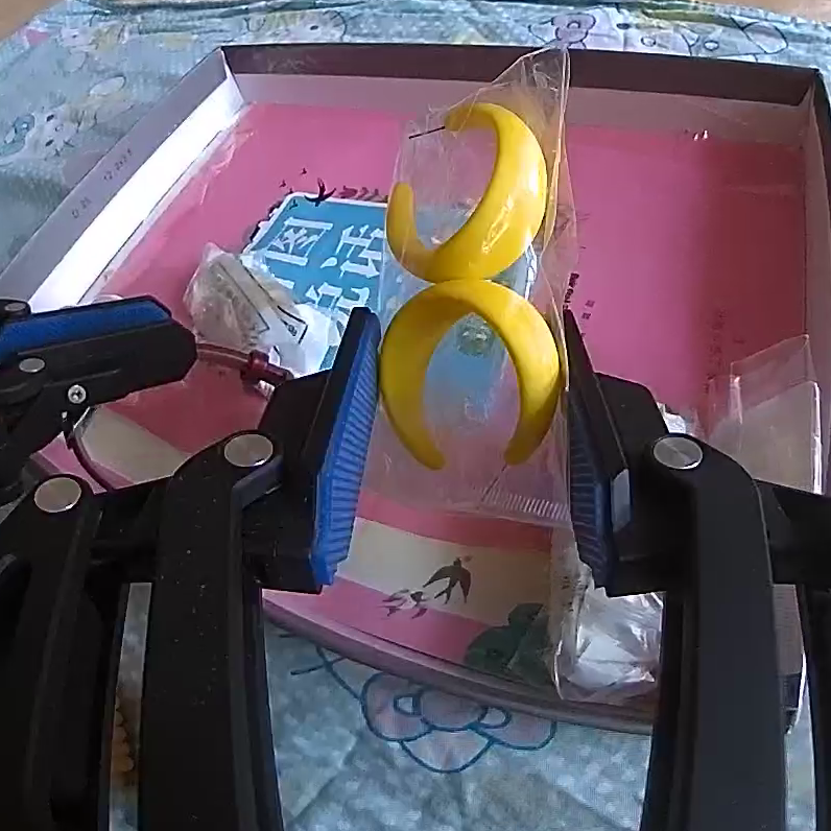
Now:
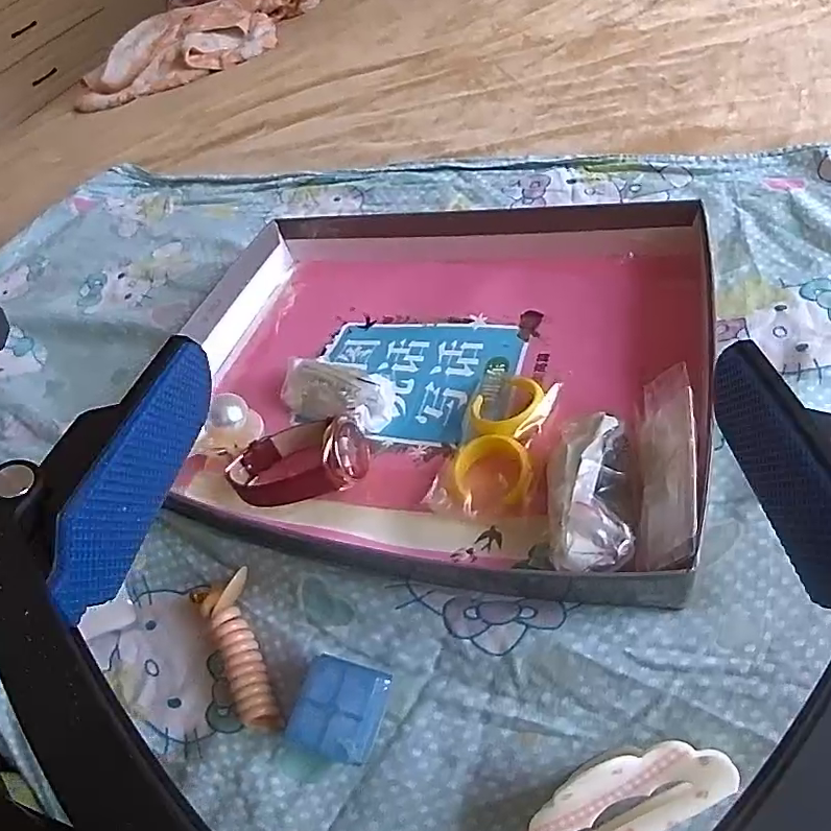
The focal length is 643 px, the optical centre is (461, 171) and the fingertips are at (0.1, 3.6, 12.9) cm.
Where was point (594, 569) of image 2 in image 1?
[616, 691]
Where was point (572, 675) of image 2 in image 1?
[550, 818]
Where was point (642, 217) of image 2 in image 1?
[725, 82]
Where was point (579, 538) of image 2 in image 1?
[600, 635]
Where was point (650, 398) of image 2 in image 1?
[740, 383]
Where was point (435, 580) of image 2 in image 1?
[354, 649]
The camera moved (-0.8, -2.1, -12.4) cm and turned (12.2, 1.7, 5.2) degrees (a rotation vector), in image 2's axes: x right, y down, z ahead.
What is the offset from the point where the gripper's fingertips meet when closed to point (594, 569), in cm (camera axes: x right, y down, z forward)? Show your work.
Match in image 1: (616, 691)
Lens distortion: too large to triangulate
Depth by eye ≈ 20.2 cm
Right of the camera ≈ 5.0 cm
Down from the camera ≈ 14.8 cm
From the fingertips = (right, down, depth) - fingertips = (5.0, 14.8, 20.2) - (0.1, 3.6, 12.9) = (4.9, 11.2, 7.3) cm
If I closed now, would that point be between the fingertips? no
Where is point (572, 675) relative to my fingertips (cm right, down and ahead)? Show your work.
Match in image 1: (550, 818)
Lens distortion: too large to triangulate
Depth by eye ≈ 18.2 cm
Right of the camera ≈ 4.2 cm
Down from the camera ≈ 18.9 cm
From the fingertips = (right, down, depth) - fingertips = (4.2, 18.9, 18.2) - (0.1, 3.6, 12.9) = (4.1, 15.3, 5.3) cm
If I closed now, would that point be between the fingertips? no
